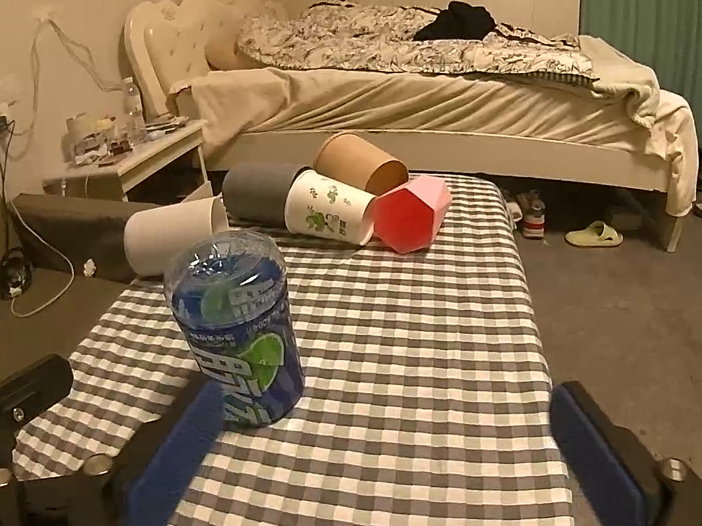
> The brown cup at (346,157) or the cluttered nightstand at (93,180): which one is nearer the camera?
The brown cup.
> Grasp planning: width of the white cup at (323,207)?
Approx. 5.9 centimetres.
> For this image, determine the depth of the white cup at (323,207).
Approx. 39.6 centimetres.
